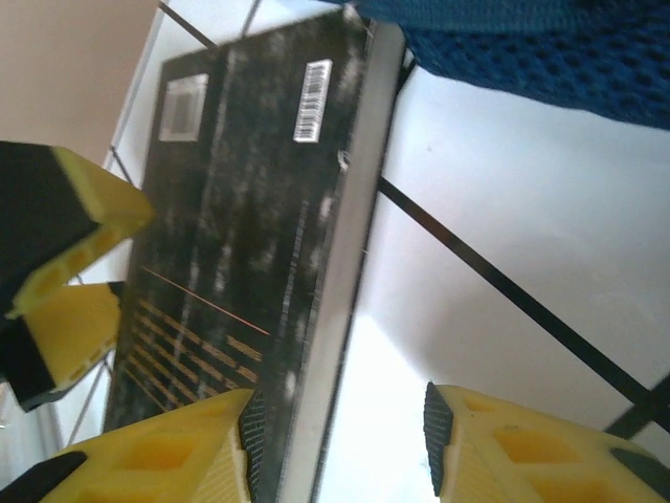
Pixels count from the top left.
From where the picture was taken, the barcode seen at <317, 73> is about 132 millimetres away.
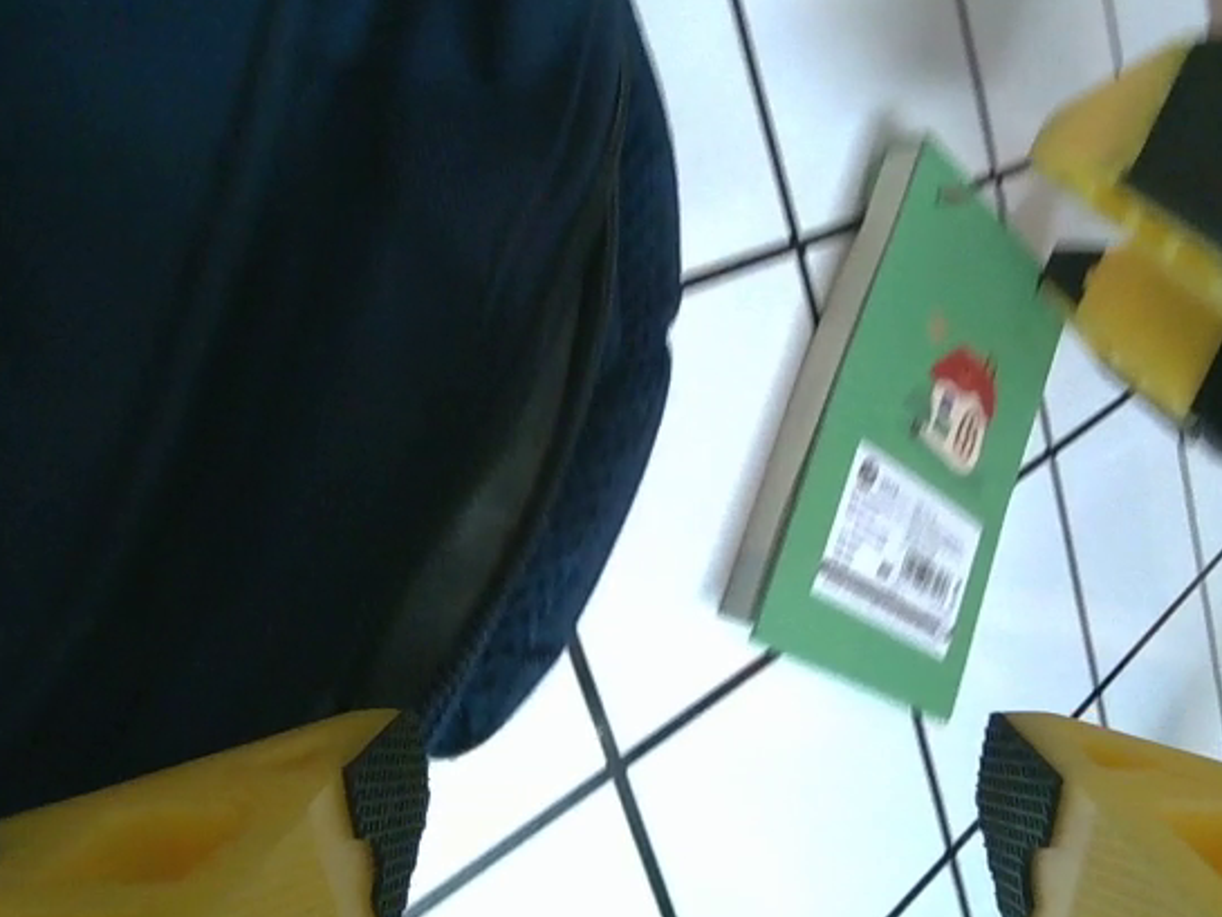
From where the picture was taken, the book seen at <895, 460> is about 243 millimetres away.
